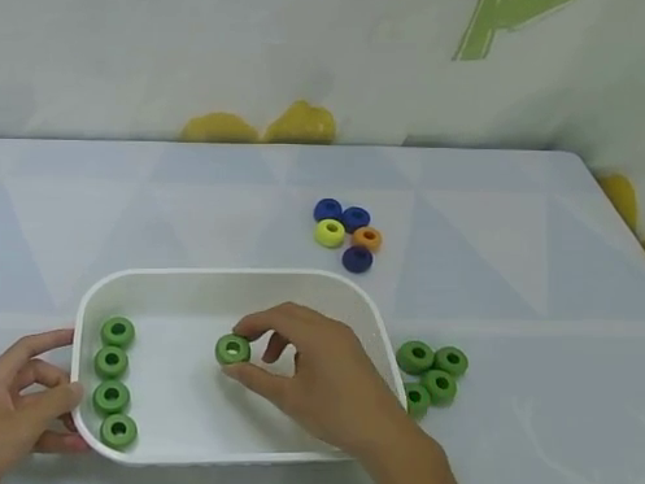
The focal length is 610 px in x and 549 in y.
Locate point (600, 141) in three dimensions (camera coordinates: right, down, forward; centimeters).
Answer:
(30.9, -13.3, 78.7)

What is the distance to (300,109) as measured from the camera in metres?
0.708

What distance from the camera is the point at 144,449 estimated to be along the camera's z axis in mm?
463

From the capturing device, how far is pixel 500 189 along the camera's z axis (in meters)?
0.757

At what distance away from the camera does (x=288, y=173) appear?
2.254 feet

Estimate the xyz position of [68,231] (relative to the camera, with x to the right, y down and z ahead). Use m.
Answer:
(-0.246, -0.009, 0.563)

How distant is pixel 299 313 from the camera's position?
0.468 metres

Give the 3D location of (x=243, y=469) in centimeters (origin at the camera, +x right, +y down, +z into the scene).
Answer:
(-6.1, 18.7, 47.5)

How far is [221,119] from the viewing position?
2.253 ft

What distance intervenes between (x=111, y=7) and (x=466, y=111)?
437 mm

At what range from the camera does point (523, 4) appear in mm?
655

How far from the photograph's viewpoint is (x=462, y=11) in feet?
2.103

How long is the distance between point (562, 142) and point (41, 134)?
2.094 feet

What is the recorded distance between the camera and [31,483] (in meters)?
0.432

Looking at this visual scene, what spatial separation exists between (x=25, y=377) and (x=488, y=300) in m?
0.429
